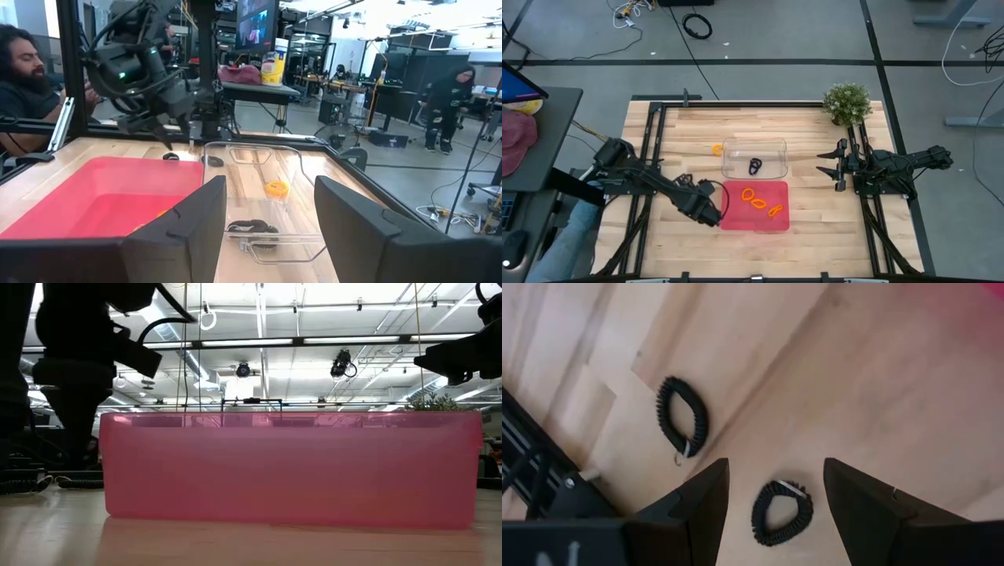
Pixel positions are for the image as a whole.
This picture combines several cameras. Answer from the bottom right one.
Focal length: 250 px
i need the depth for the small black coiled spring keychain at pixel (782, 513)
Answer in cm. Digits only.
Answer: 18.0
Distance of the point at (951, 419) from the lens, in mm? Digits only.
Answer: 133
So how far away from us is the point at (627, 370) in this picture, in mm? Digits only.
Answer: 205
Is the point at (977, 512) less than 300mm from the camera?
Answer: yes
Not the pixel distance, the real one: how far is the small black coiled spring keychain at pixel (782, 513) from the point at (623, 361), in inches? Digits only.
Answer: 6.8
